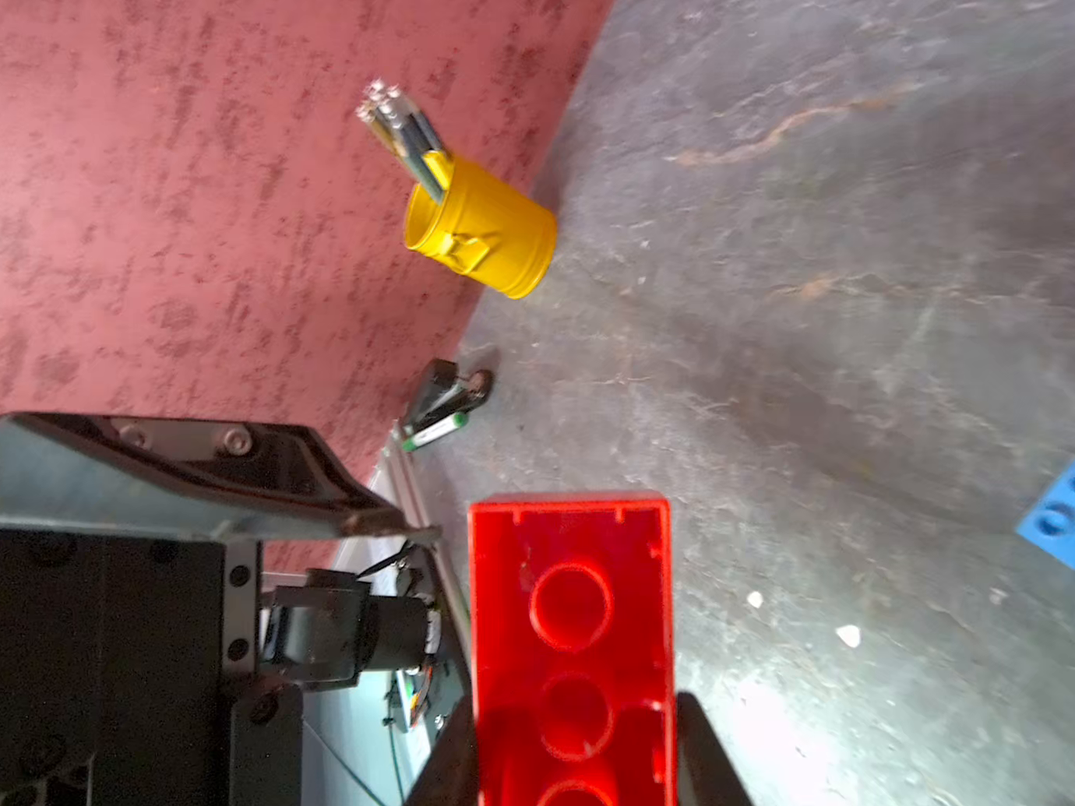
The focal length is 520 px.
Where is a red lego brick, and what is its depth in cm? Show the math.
Position in the image: (571, 561)
Edge pixels: (474, 705), (672, 700)
Size in pixels = √((672 - 474)² + (705 - 700)²) = 198 px
True size ≈ 3.0 cm
Distance = focal length × true size / size in pixels = 520 × 3.0 / 198 = 7.9 cm
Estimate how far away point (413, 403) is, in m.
0.602
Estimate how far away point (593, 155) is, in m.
0.493
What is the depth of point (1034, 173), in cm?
22.2
